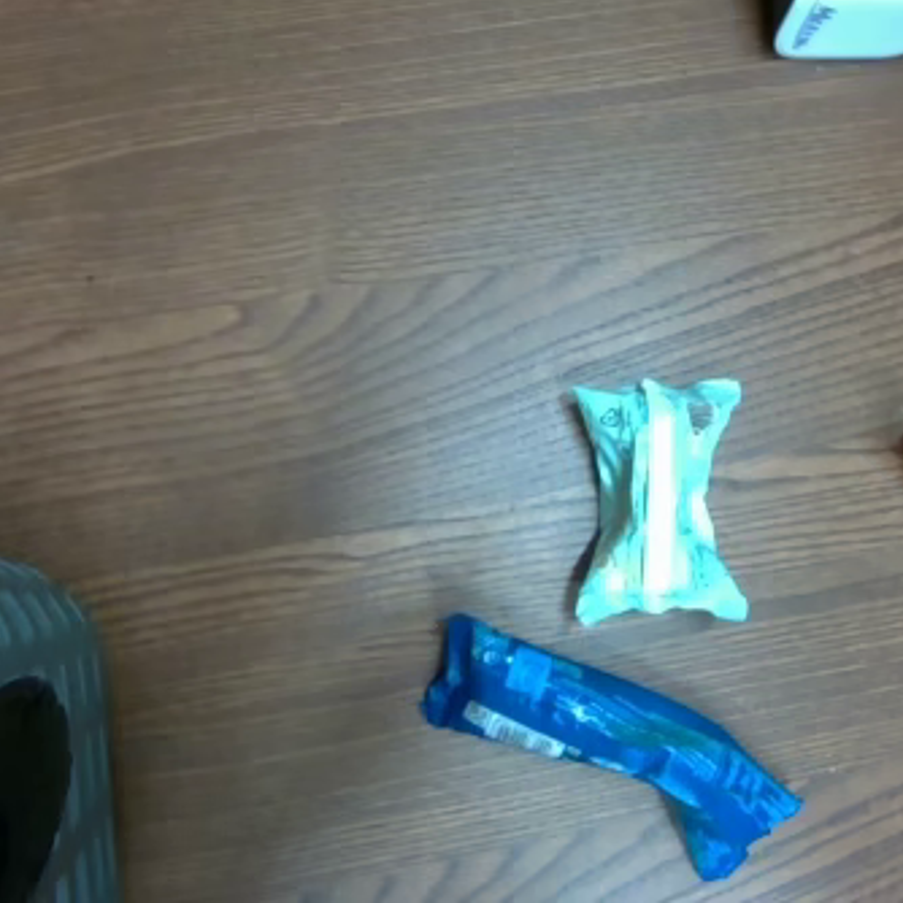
Operator: you're the gripper. is the white printed label located at (x=509, y=731) less than 0.2 m from your fingertips? Answer yes or no.
Robot: no
